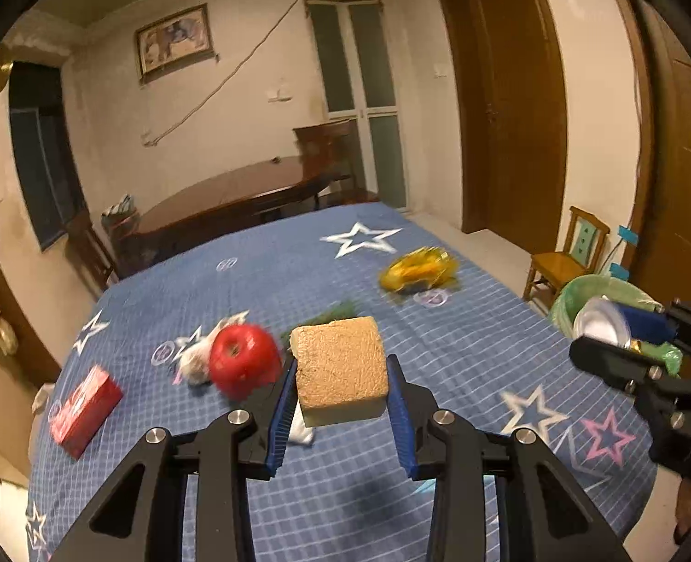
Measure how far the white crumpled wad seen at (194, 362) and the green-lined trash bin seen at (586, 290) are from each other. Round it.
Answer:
0.58 meters
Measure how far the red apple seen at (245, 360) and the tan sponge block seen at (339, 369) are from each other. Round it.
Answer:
0.16 meters
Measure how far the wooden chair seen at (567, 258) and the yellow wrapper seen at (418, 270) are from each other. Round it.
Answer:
1.27 meters
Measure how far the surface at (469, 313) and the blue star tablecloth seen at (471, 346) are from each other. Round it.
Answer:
0.06 meters
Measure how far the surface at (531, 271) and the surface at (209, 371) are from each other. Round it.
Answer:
1.44 meters
